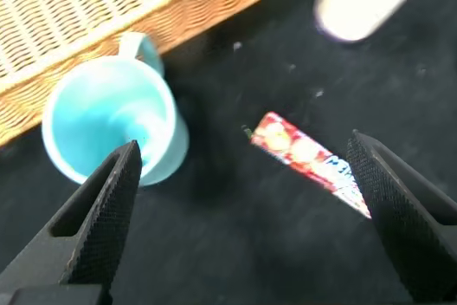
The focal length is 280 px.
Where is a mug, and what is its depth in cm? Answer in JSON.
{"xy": [110, 130], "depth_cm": 24.5}
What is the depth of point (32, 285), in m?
0.063
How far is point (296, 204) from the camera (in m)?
0.249
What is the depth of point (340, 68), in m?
0.265
